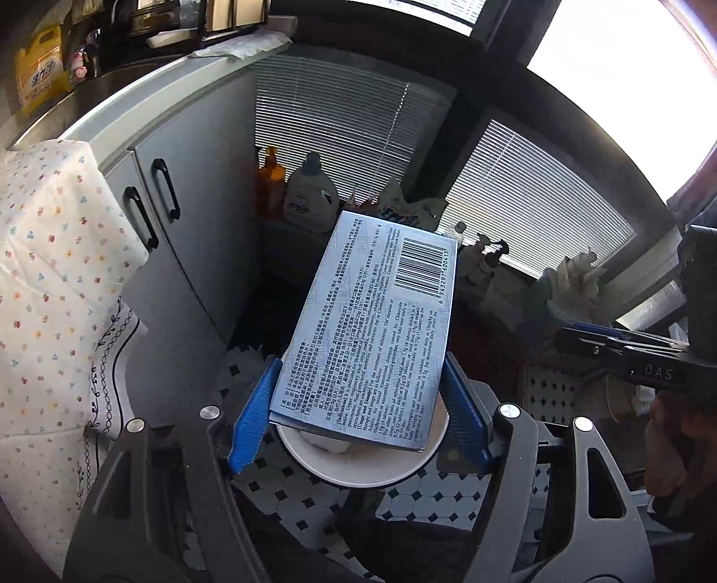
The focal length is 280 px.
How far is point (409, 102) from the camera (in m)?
0.540
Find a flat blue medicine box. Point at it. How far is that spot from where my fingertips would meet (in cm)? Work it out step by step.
Where the fingertips would meet: pixel (357, 359), depth ≈ 13.1 cm
Flat blue medicine box: pixel (371, 332), depth ≈ 10.8 cm
Forward = object depth - fingertip depth = 10.8 - 13.1 = -2.3 cm
Right of the fingertips ≈ 0.6 cm
Down from the fingertips ≈ -1.7 cm
Distance = √(forward² + right² + down²) = √((-2.3)² + 0.6² + (-1.7)²) = 2.9 cm
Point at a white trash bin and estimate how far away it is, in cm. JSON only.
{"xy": [358, 467], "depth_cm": 35.4}
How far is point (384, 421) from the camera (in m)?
0.093
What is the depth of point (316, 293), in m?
0.118
